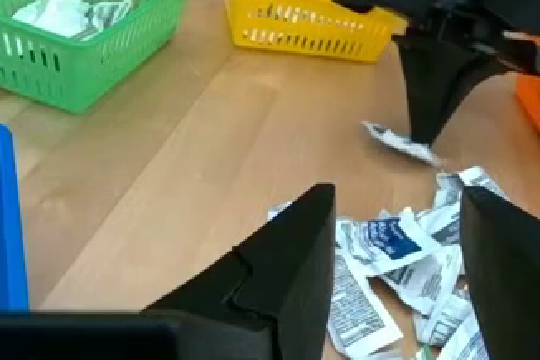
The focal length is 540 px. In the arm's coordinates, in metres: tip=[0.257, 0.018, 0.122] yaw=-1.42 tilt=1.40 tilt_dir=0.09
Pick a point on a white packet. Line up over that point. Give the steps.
White packet: at (361, 325)
Where the gripper would land: below the picture
Offset right in the picture ≈ 0.036 m
Offset up in the picture ≈ 0.075 m
Picture right, in the arm's axes = (cos(yaw), sin(yaw)) = (cos(-1.42), sin(-1.42)) = (0.150, -0.989)
Picture up, in the arm's axes = (-sin(yaw), cos(yaw)) = (0.989, 0.150)
Move = offset right × picture right + offset up × picture up = 0.036 × (0.150, -0.989) + 0.075 × (0.989, 0.150) = (0.080, -0.024) m
Goal = tip + move = (0.257, 0.018) + (0.080, -0.024) = (0.337, -0.006) m
Distance to move = √(0.080² + (-0.024)²) = 0.084 m
Lined up before the move (within 0.02 m)? 0.084 ≥ 0.02, so no
